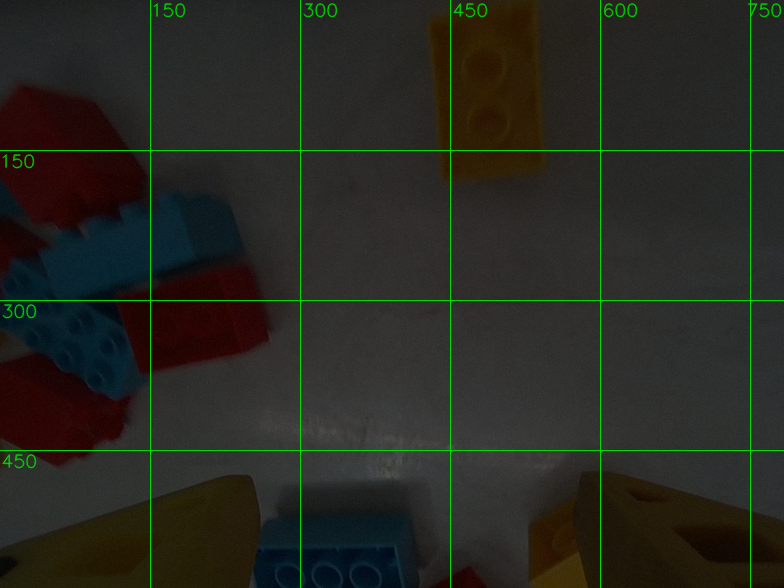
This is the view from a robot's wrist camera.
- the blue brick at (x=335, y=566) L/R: left
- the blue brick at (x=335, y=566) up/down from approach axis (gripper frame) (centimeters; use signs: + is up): -10.1
